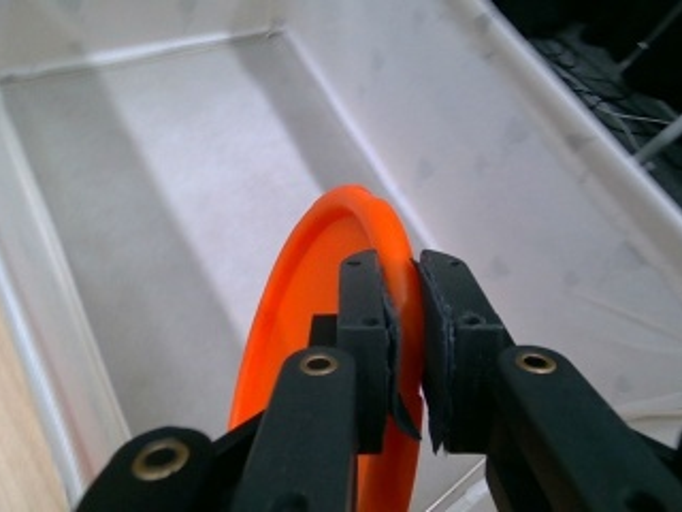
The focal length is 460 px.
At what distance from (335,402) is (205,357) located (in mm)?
280

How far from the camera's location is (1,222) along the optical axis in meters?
0.143

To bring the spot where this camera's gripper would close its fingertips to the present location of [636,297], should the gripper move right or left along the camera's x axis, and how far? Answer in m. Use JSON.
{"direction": "right", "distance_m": 0.159}

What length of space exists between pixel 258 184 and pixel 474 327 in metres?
0.336

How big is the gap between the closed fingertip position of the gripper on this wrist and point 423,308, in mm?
16

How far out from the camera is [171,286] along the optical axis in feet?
1.114

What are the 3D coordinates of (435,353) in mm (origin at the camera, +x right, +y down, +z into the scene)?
(17, 18, 84)

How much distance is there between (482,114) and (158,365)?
27.7 cm

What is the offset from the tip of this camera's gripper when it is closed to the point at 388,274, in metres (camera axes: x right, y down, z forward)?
(-0.002, -0.002, -0.002)

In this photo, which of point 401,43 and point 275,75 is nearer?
point 401,43

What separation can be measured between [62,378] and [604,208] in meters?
0.269

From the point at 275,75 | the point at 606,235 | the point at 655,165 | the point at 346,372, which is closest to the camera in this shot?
the point at 346,372

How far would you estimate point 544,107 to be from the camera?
0.266 m

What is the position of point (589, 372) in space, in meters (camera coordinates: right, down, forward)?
(0.170, 0.079, 0.308)

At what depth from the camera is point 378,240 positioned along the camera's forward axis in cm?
12.8

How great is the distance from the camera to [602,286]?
28.0 centimetres

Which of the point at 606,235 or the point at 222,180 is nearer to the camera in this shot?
the point at 606,235

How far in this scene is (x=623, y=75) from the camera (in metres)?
1.779

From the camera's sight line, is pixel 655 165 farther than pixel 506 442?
Yes

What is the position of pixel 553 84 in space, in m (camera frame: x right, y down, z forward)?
(0.120, -0.097, 0.254)

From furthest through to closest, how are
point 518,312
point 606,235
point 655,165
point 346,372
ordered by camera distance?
point 655,165 → point 518,312 → point 606,235 → point 346,372

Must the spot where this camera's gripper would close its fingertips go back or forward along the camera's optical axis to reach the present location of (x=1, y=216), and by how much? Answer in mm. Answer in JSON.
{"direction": "forward", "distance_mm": 33}

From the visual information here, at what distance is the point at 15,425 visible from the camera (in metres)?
0.285

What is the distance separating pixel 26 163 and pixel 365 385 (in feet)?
1.241

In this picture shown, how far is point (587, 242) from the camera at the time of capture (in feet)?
0.912

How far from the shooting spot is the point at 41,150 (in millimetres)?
365

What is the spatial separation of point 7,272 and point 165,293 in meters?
0.205
